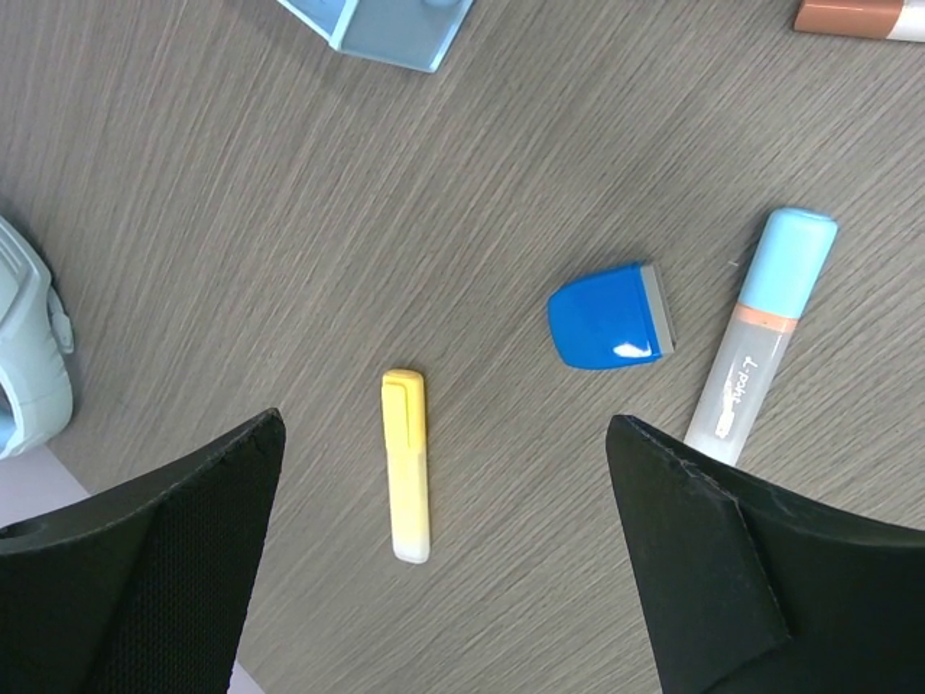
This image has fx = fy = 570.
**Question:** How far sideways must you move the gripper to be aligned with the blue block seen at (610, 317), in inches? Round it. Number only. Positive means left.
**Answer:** -3

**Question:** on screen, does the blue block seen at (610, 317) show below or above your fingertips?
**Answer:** above

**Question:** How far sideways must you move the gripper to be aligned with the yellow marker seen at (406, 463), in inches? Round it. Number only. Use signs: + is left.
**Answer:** 1

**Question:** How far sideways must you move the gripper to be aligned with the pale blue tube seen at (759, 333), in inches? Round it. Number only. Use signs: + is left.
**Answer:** -5

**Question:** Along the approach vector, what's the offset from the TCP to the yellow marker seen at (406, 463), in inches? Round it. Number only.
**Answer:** 3

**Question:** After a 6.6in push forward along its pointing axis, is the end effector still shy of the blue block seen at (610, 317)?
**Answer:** nope

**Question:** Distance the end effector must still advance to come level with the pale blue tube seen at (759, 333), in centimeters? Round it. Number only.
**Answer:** 7

